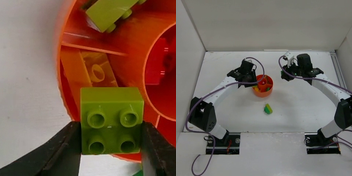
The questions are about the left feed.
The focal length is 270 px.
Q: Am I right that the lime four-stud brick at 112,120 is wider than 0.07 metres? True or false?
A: False
